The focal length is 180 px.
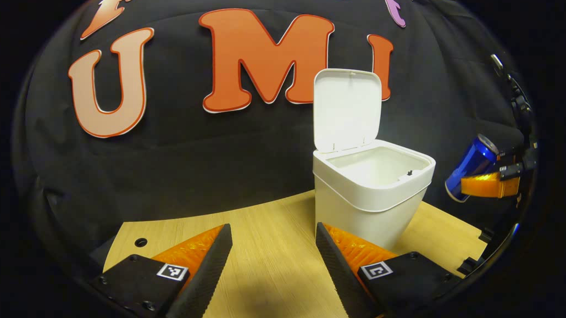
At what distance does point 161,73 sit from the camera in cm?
27.6

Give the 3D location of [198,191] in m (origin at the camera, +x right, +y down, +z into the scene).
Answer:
(-0.244, 0.109, 0.459)

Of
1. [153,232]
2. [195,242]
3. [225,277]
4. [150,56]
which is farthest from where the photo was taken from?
[153,232]

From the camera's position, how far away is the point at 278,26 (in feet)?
1.061

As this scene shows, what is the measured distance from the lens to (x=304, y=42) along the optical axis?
1.219 feet

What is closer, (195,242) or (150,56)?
(195,242)

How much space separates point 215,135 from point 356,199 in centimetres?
34.9

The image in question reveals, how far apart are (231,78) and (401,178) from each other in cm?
40.7

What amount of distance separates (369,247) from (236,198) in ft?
1.583

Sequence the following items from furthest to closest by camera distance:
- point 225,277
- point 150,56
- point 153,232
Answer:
point 153,232
point 225,277
point 150,56

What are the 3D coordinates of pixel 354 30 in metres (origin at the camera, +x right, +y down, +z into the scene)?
(0.254, -0.488, 0.404)

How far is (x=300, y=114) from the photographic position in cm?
47.1

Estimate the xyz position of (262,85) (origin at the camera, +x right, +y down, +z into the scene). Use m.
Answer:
(-0.047, -0.202, 0.393)

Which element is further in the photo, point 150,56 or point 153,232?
point 153,232

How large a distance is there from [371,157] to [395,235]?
0.735 ft

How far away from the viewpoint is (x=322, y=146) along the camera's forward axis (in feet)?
1.203

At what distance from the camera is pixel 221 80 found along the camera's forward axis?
346 millimetres

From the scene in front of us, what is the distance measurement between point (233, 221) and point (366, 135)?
1.586 ft

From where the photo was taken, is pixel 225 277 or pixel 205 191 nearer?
pixel 225 277

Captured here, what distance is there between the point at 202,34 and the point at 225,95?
0.605ft

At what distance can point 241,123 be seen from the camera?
0.419 m

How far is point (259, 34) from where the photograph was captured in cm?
31.8

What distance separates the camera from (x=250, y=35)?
31.3cm
